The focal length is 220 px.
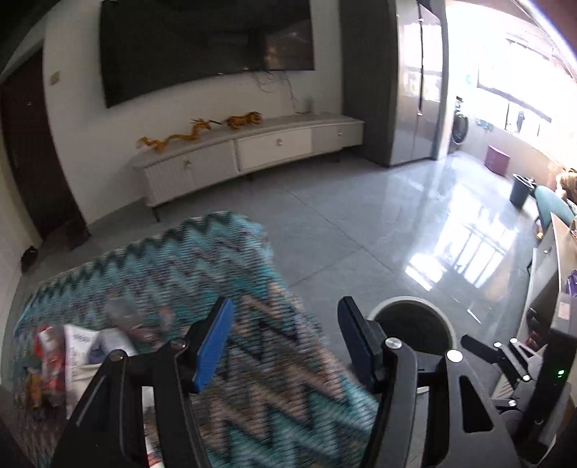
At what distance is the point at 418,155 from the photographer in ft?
6.232

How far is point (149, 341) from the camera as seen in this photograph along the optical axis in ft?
0.677

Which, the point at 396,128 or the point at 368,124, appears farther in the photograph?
the point at 368,124

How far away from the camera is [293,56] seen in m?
1.326

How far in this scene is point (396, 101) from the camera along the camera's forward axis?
1366 mm

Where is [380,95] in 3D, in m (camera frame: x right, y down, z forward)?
(0.760, -1.149, 1.457)

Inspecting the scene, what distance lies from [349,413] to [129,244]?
1.448 ft

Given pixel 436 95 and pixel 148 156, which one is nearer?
pixel 148 156

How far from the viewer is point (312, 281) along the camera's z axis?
862 millimetres

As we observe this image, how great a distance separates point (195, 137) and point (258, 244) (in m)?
1.241

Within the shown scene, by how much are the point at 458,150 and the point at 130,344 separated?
13.219ft

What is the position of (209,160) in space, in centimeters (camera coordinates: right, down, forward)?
(-48.4, -45.5, 125.2)

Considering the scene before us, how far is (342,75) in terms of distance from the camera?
1.664 metres

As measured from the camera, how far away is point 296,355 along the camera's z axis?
20.6cm

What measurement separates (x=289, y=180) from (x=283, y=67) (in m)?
0.925

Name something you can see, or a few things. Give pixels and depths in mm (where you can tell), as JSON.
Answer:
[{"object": "dark TV", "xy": [205, 47]}, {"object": "long white TV cabinet", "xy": [252, 151], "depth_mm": 1383}, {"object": "bin", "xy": [411, 304], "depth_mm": 473}, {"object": "pink stool", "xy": [497, 159]}]

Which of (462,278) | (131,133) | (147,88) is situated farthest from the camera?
(131,133)

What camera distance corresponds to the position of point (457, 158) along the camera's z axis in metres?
2.299
